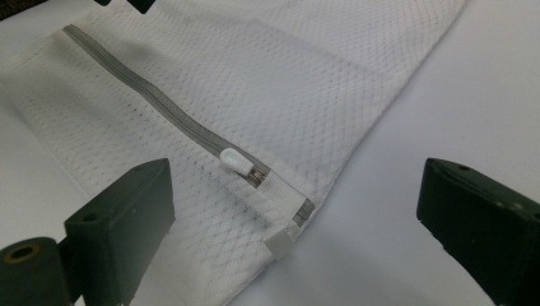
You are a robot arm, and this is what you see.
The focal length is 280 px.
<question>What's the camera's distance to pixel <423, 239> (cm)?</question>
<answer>Maybe 14 centimeters.</answer>
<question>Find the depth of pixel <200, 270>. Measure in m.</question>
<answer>It's roughly 0.14 meters from the lens.</answer>
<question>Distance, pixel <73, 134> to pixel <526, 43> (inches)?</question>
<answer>Straight line: 14 inches.</answer>
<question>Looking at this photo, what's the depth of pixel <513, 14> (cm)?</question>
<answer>Roughly 25 centimeters from the viewpoint.</answer>
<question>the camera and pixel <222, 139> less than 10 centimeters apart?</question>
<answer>nope</answer>
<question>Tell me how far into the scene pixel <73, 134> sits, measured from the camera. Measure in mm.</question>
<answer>Around 192 millimeters.</answer>
